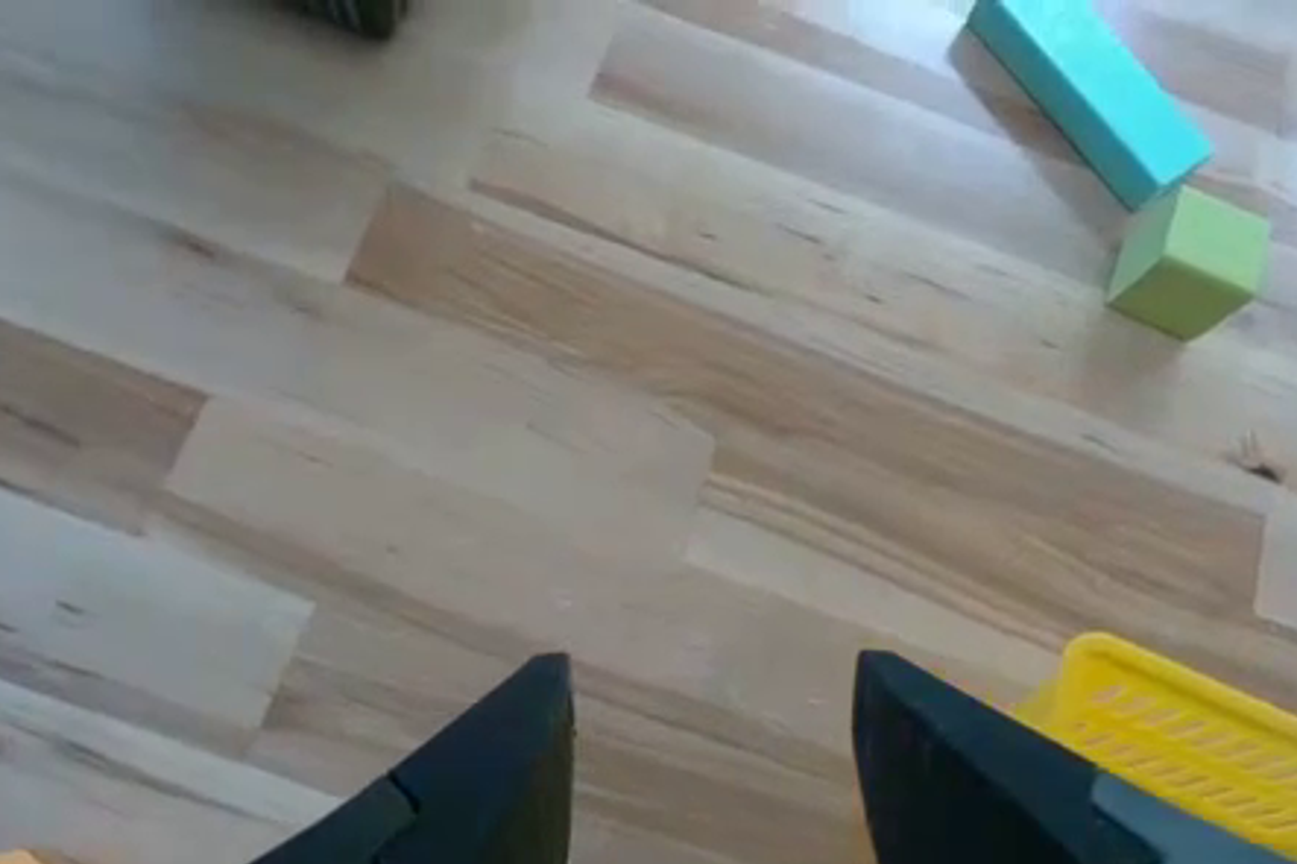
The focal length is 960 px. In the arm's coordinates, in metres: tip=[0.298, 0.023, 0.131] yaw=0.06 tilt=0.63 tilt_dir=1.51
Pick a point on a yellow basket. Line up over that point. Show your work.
Yellow basket: pixel (1231, 777)
Where the gripper would land: (629, 748)
Offset right in the image ~ 0.152 m
Offset up in the image ~ -0.008 m
Image right, in the arm's axes = (cos(yaw), sin(yaw)) = (cos(0.06), sin(0.06)) = (0.998, 0.060)
Image up, in the arm's axes = (-sin(yaw), cos(yaw)) = (-0.060, 0.998)
Move = offset right * image right + offset up * image up = 0.152 * (0.998, 0.060) + (-0.008) * (-0.060, 0.998) = (0.152, 0.001) m
Goal = tip + move = (0.298, 0.023) + (0.152, 0.001) = (0.450, 0.024) m
Length of the move = sqrt(0.152**2 + 0.001**2) = 0.152 m
Lined up to begin with (within 0.02 m)? 0.152 >= 0.02, so no
